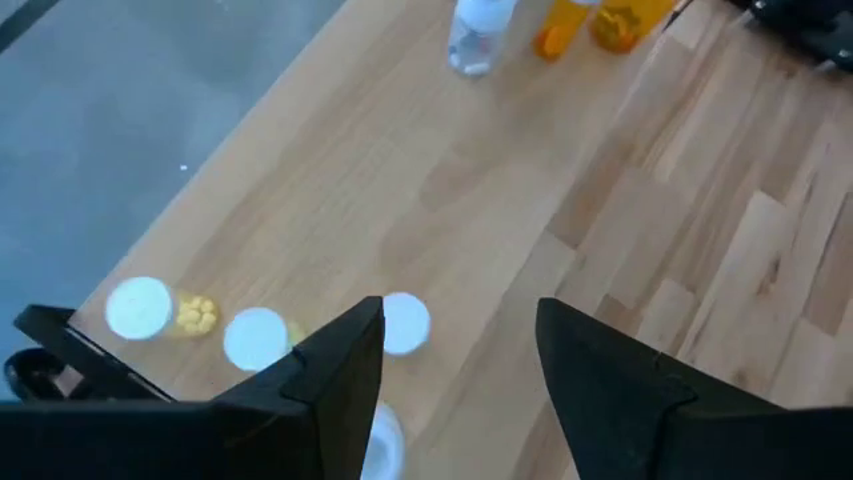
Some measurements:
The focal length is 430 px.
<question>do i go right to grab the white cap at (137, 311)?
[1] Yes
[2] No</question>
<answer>2</answer>
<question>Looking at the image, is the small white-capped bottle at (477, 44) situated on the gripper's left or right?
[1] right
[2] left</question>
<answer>1</answer>
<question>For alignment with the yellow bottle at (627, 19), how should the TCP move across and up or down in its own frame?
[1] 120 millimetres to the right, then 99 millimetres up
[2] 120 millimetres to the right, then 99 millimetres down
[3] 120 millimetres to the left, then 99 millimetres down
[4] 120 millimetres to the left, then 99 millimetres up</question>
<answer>1</answer>
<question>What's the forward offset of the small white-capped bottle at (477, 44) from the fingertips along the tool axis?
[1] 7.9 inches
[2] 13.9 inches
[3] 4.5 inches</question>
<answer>1</answer>
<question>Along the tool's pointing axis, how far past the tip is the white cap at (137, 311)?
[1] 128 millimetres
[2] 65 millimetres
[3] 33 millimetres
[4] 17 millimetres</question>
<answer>2</answer>
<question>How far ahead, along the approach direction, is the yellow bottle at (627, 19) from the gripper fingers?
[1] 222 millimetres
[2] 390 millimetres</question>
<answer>1</answer>
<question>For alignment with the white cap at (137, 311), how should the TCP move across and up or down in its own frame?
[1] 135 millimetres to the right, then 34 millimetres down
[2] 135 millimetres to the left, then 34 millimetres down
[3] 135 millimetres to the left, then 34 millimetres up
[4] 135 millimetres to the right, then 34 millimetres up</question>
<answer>2</answer>
